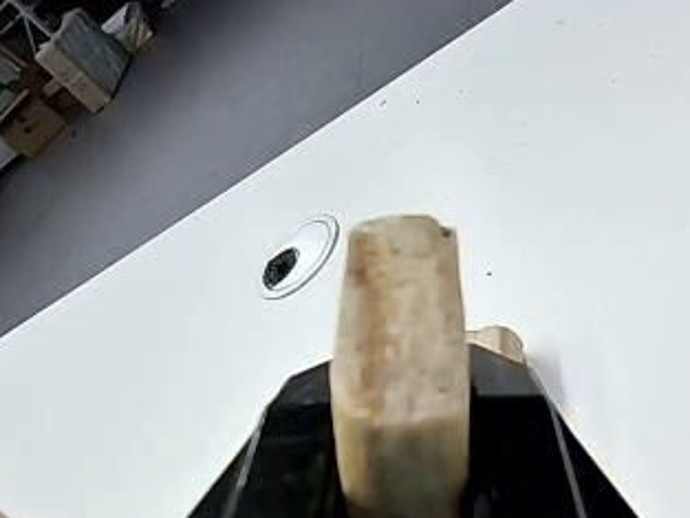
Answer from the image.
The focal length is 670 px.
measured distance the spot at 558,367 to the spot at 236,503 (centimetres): 16.5
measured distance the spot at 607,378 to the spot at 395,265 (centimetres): 14.3
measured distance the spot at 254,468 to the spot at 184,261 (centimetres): 39.5
